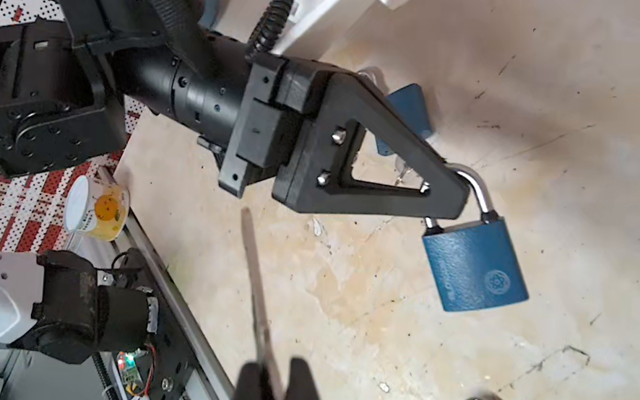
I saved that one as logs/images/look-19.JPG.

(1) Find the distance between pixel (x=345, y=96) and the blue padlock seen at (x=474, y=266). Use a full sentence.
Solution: The blue padlock seen at (x=474, y=266) lies at a distance from pixel (x=345, y=96) of about 9.0 centimetres.
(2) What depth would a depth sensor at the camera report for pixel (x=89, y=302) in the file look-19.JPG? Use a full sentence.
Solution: Pixel (x=89, y=302) in the file look-19.JPG appears at a camera distance of 47.4 centimetres.
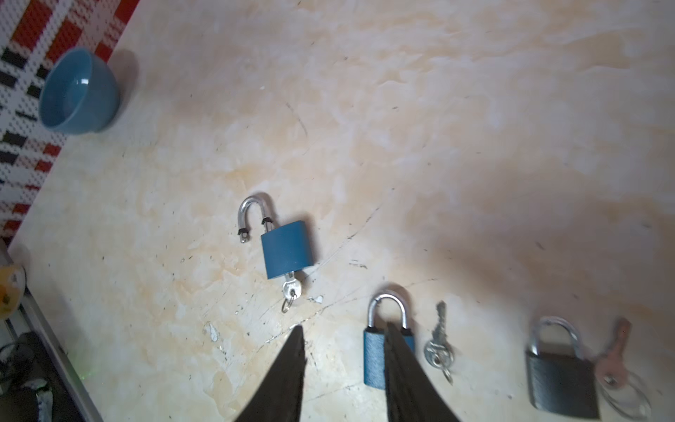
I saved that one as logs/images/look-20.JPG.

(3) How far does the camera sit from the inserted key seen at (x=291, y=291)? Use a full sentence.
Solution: The inserted key seen at (x=291, y=291) has a depth from the camera of 21.0 centimetres.
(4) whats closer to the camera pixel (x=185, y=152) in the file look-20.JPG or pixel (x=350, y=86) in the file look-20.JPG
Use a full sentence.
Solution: Out of pixel (x=185, y=152) in the file look-20.JPG and pixel (x=350, y=86) in the file look-20.JPG, closest to the camera is pixel (x=350, y=86) in the file look-20.JPG.
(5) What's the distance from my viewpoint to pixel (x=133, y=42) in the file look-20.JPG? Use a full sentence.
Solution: The distance from the camera to pixel (x=133, y=42) in the file look-20.JPG is 37.1 centimetres.
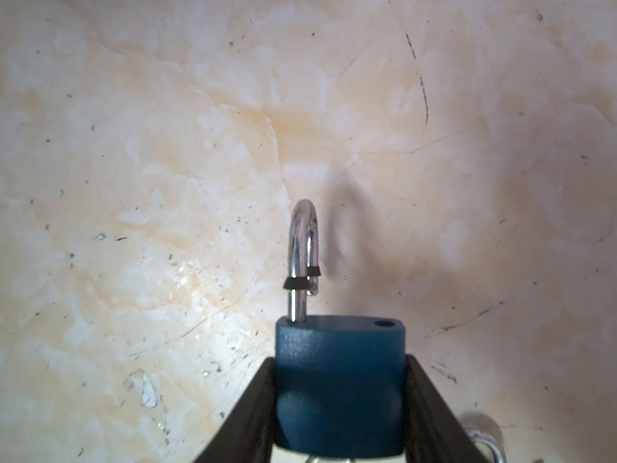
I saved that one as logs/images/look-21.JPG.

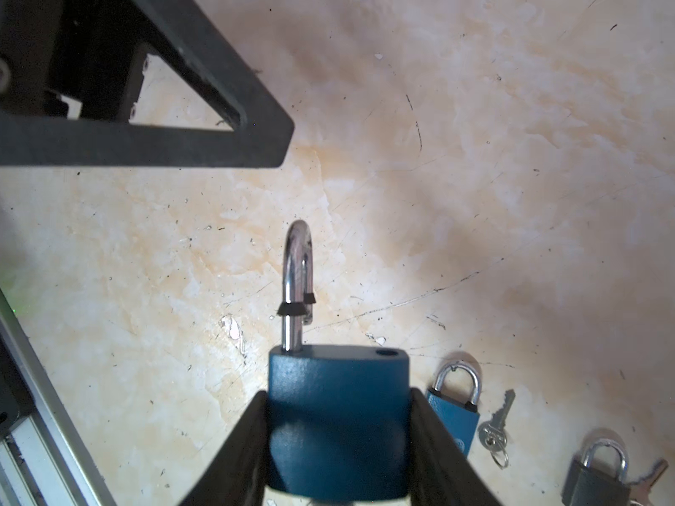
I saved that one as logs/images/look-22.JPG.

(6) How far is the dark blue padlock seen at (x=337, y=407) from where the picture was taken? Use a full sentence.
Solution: The dark blue padlock seen at (x=337, y=407) lies at roughly 8.4 centimetres from the camera.
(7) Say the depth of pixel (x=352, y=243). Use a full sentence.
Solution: Pixel (x=352, y=243) sits 23.0 centimetres from the camera.
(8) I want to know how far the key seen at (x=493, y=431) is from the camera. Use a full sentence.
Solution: Seen from the camera, the key seen at (x=493, y=431) lies at a depth of 20.9 centimetres.
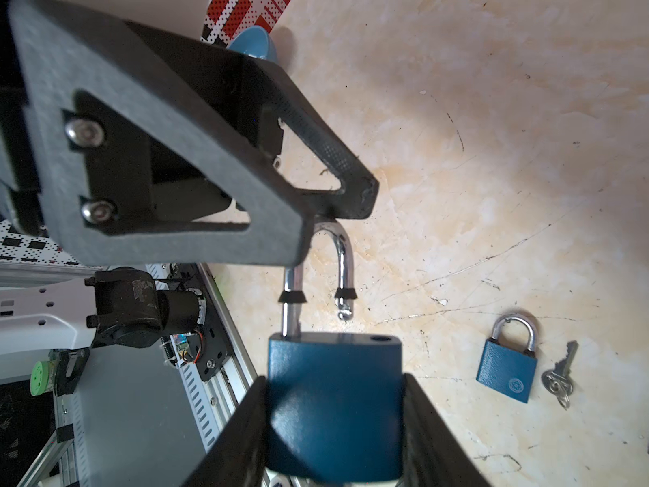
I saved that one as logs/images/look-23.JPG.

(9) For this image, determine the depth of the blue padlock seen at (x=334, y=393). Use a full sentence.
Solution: The depth of the blue padlock seen at (x=334, y=393) is 8.3 centimetres.
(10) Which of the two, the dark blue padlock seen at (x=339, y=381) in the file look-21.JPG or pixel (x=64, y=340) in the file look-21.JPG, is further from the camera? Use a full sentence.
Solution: Comparing how far the dark blue padlock seen at (x=339, y=381) in the file look-21.JPG and pixel (x=64, y=340) in the file look-21.JPG are from the camera, the farther is pixel (x=64, y=340) in the file look-21.JPG.
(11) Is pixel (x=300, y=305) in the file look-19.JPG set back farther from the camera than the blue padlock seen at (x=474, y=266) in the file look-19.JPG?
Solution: yes
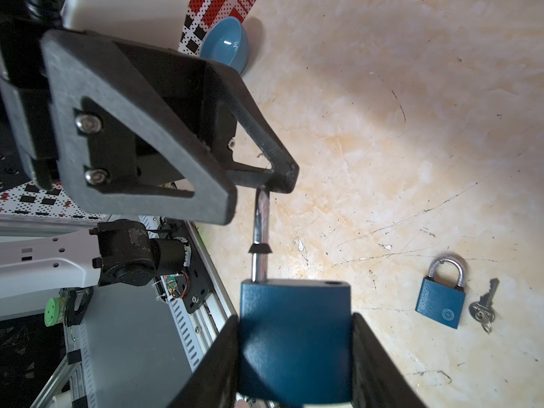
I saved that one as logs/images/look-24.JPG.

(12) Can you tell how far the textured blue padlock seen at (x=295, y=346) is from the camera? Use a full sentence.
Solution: The distance from the camera to the textured blue padlock seen at (x=295, y=346) is 8.4 centimetres.
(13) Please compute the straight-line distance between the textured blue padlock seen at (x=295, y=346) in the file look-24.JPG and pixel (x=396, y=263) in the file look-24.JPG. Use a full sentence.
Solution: The textured blue padlock seen at (x=295, y=346) in the file look-24.JPG and pixel (x=396, y=263) in the file look-24.JPG are 22.1 centimetres apart.
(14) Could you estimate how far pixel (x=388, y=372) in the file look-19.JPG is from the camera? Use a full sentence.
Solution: The depth of pixel (x=388, y=372) in the file look-19.JPG is 36.0 centimetres.
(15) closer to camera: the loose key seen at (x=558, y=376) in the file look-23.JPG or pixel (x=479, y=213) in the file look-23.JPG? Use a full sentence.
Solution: Comparing the loose key seen at (x=558, y=376) in the file look-23.JPG and pixel (x=479, y=213) in the file look-23.JPG, the smaller distance from the camera belongs to the loose key seen at (x=558, y=376) in the file look-23.JPG.
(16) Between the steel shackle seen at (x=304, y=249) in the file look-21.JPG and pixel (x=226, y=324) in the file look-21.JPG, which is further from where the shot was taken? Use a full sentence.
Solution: Comparing how far pixel (x=226, y=324) in the file look-21.JPG and the steel shackle seen at (x=304, y=249) in the file look-21.JPG are from the camera, the farther is pixel (x=226, y=324) in the file look-21.JPG.
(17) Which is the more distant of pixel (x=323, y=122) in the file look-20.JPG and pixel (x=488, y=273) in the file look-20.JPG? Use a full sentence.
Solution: Between pixel (x=323, y=122) in the file look-20.JPG and pixel (x=488, y=273) in the file look-20.JPG, the greater distance from the camera belongs to pixel (x=323, y=122) in the file look-20.JPG.
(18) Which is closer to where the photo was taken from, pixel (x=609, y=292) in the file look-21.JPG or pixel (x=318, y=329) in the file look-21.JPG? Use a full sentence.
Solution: Of the two, pixel (x=609, y=292) in the file look-21.JPG and pixel (x=318, y=329) in the file look-21.JPG, the one nearest the camera is pixel (x=318, y=329) in the file look-21.JPG.
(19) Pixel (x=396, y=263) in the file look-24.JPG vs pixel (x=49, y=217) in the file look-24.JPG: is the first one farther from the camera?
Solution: no
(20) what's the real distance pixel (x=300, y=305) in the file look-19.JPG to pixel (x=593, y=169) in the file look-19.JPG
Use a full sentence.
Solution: From pixel (x=300, y=305) in the file look-19.JPG to pixel (x=593, y=169) in the file look-19.JPG it is 23.5 centimetres.
